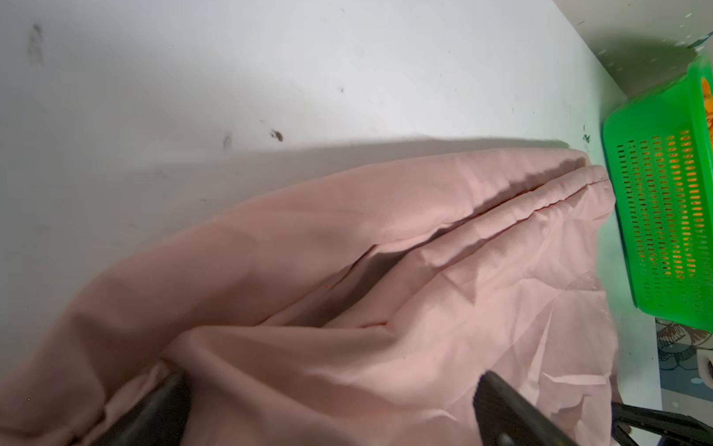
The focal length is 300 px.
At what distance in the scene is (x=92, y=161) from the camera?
8.9cm

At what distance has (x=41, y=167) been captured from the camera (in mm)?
82

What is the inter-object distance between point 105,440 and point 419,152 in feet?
0.612

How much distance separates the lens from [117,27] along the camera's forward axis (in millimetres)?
94

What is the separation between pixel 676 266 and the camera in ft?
1.495

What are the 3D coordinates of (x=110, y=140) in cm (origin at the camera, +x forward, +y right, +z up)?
(9.2, -8.3, 2.6)

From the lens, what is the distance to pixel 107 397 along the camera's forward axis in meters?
0.084

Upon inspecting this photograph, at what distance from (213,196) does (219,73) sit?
0.156 feet

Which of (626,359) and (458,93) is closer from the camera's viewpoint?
(458,93)

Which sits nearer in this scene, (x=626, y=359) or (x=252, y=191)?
(x=252, y=191)

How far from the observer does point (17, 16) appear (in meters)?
0.079

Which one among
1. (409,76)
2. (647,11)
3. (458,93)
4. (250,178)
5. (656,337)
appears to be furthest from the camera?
(656,337)

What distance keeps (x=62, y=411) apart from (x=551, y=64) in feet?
1.583

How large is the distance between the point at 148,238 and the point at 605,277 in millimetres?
537

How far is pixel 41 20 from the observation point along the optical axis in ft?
0.269

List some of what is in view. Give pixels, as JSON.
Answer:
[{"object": "rumpled pink cloth", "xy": [366, 279]}, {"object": "green mesh basket", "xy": [677, 215]}]

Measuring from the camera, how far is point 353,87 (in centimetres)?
16.4

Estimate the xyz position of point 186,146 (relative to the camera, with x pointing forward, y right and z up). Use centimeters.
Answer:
(10.7, -6.5, 2.7)
